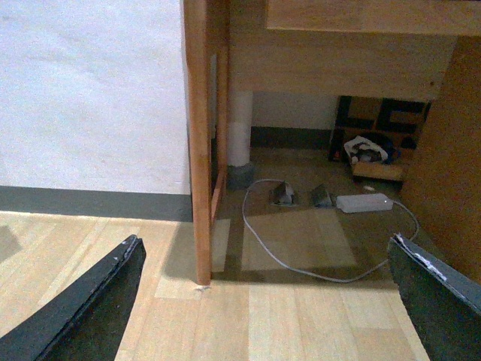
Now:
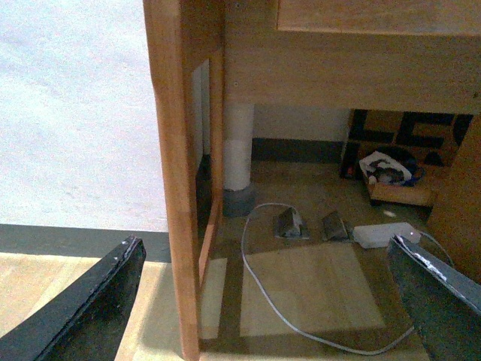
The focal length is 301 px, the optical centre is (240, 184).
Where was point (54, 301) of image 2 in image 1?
on the gripper
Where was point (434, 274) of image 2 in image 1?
on the gripper
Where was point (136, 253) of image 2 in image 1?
on the gripper
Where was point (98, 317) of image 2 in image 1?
on the gripper
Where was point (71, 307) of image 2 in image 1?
on the gripper
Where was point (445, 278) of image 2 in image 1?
on the gripper
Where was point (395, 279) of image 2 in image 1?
on the gripper
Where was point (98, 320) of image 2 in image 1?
on the gripper
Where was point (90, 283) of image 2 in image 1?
on the gripper
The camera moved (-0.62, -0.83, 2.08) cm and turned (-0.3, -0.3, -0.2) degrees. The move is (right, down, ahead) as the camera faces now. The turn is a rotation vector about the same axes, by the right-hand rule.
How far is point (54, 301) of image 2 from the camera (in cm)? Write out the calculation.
Match in image 1: it moves with the camera, so can't triangulate
Depth ≈ 7.0 cm
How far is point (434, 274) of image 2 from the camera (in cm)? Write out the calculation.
Match in image 1: it moves with the camera, so can't triangulate
Depth ≈ 8.0 cm
